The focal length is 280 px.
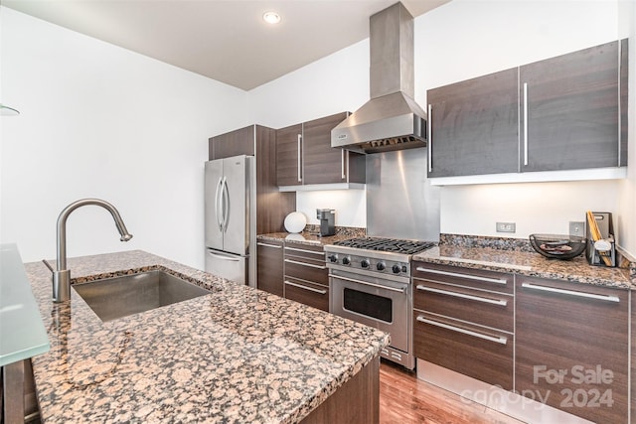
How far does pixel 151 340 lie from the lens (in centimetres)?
78

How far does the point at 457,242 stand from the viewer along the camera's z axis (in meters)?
2.44

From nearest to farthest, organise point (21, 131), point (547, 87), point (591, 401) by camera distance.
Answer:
point (591, 401)
point (547, 87)
point (21, 131)

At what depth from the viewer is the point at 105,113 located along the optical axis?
301 centimetres

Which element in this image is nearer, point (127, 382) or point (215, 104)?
point (127, 382)

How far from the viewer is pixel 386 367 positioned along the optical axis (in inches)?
90.0

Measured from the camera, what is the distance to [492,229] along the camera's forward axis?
2271 mm

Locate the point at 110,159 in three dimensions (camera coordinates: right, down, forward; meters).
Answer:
(-2.21, -0.56, 3.04)

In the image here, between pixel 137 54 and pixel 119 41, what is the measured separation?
9.8 inches

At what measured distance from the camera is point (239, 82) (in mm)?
4078

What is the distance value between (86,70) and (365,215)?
3235mm

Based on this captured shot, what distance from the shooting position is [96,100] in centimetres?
295

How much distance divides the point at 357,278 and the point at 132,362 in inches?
72.4

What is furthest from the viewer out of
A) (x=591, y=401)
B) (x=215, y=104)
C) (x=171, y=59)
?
(x=215, y=104)

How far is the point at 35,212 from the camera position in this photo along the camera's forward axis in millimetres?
2584

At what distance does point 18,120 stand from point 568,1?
4.47 m

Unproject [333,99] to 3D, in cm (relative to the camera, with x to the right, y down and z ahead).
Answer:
(18, -132, 335)

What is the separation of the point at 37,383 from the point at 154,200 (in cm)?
312

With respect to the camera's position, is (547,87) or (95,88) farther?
(95,88)

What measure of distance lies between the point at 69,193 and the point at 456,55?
3835 mm

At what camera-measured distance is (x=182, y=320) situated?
2.98 ft

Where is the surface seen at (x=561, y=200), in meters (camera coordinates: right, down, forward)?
(1.70, -0.08, 1.98)

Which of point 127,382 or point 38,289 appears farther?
point 38,289
